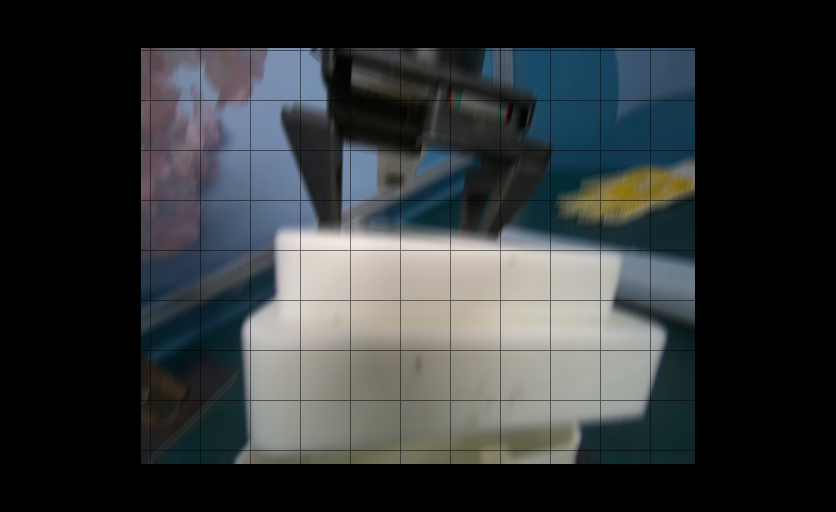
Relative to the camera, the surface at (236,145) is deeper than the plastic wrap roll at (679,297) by 20.6 centimetres.
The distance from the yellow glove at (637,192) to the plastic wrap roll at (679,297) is 21.2 centimetres.
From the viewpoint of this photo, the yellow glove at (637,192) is 34.4 centimetres away.
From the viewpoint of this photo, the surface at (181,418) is 26.6 centimetres away.
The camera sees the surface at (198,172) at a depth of 38.4 centimetres.
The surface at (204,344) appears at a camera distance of 38.4 centimetres.
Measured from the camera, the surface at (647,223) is 30.9 centimetres away.
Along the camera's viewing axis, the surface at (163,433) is 25.7 centimetres out.
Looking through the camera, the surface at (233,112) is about 38.9 centimetres away.
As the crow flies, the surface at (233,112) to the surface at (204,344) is 36.6 centimetres.
